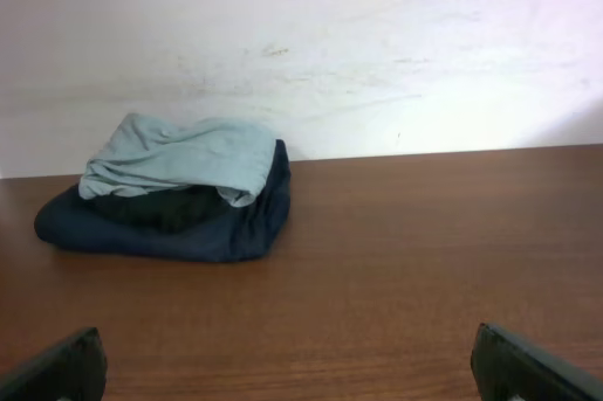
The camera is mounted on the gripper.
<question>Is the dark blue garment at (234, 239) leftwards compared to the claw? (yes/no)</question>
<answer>yes</answer>
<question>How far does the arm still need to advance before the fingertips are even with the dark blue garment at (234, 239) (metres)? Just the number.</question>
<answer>0.274</answer>
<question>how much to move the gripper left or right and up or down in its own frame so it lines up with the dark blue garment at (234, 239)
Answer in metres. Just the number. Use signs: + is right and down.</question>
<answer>[-0.058, 0.130]</answer>
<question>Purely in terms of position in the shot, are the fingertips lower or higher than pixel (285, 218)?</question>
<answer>lower</answer>
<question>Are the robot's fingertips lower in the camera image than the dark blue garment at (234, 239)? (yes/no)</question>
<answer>yes</answer>
